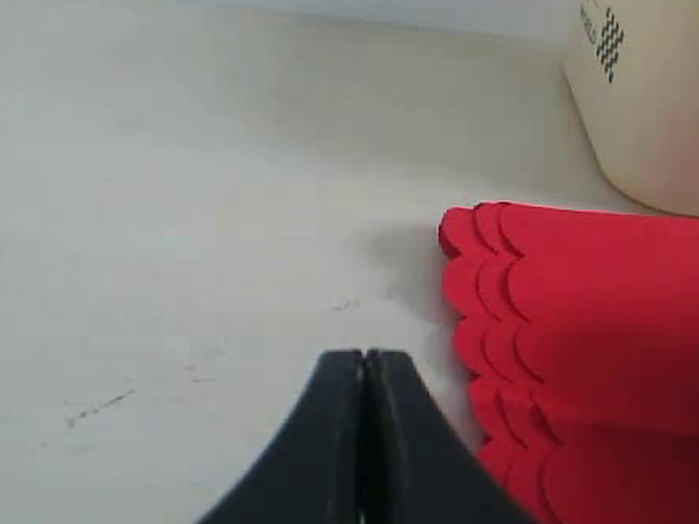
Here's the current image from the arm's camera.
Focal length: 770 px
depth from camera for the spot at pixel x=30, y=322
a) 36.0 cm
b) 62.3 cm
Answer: a) 36.0 cm
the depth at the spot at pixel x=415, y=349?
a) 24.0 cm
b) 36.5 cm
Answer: b) 36.5 cm
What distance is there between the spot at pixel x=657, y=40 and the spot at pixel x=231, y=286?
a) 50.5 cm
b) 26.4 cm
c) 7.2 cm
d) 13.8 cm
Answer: b) 26.4 cm
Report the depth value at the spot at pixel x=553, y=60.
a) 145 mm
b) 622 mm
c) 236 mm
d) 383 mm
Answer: b) 622 mm
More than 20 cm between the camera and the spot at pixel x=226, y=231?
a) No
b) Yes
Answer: b) Yes
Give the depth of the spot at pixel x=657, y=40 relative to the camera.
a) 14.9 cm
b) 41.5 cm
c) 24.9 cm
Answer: b) 41.5 cm
